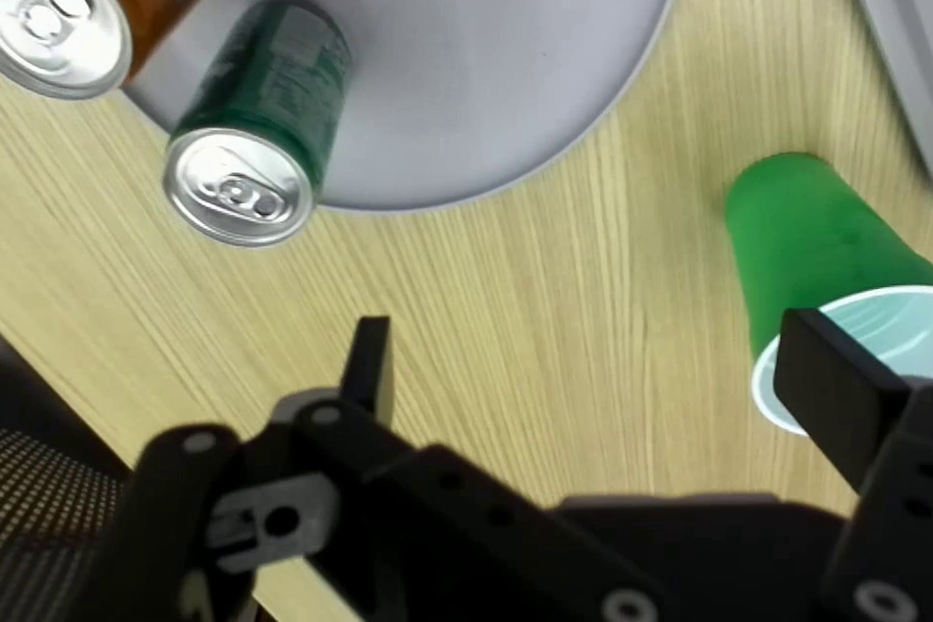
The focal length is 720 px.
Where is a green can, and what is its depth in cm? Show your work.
Position in the image: (253, 134)
Edge pixels: (200, 86), (328, 158)
Apparent span = sqrt((328 - 200)^2 + (158 - 86)^2) = 147 px
Real span: about 5.2 cm
Distance from the camera = focal length * real span / apparent span = 720 * 5.2 / 147 = 25.5 cm
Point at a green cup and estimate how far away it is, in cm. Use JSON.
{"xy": [825, 259], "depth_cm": 28.9}
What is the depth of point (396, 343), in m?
0.46
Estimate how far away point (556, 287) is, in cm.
42.6
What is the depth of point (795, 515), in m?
0.09
